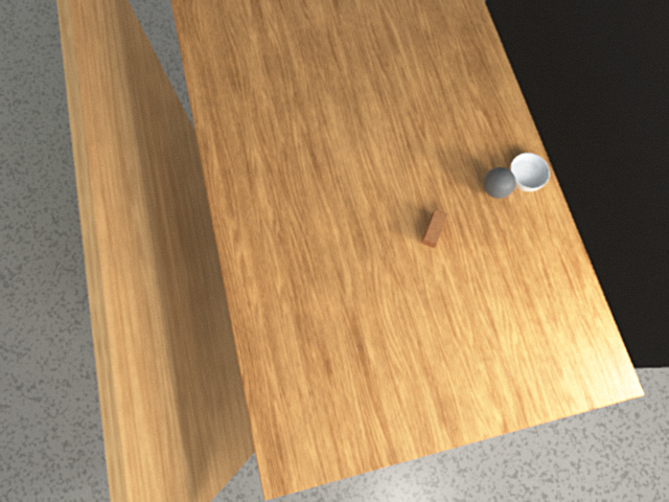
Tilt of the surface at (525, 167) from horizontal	0 deg
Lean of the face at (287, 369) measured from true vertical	90 deg
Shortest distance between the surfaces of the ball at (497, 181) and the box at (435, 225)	9 centimeters
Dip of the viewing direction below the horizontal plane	74 deg
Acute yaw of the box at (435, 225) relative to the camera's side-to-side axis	68 deg
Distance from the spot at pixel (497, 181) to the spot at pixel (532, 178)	11 centimeters
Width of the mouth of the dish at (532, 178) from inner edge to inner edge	7 centimeters
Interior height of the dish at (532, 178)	2 centimeters
